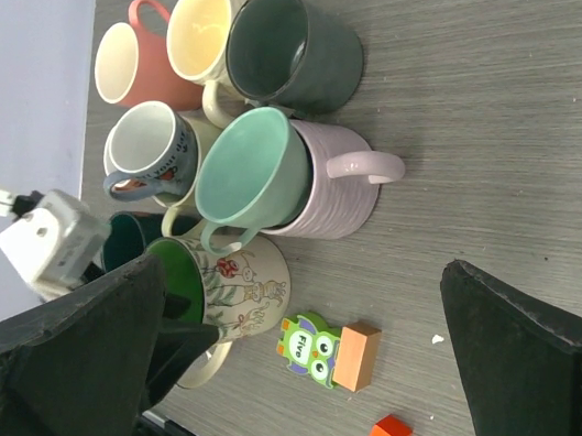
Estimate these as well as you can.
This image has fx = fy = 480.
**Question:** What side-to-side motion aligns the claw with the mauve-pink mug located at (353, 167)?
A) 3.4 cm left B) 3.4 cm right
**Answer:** B

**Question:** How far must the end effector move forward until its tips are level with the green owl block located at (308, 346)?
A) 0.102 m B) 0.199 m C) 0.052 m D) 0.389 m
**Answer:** A

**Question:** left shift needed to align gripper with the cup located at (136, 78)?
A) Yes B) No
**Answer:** A

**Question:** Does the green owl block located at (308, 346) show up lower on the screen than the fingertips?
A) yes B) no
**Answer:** A

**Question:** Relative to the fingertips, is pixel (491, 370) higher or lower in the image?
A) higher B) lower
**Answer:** B

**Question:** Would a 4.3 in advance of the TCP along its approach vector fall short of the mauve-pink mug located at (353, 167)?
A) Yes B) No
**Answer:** A

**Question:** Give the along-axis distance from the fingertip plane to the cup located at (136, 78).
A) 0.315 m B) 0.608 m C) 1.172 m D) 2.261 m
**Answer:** A

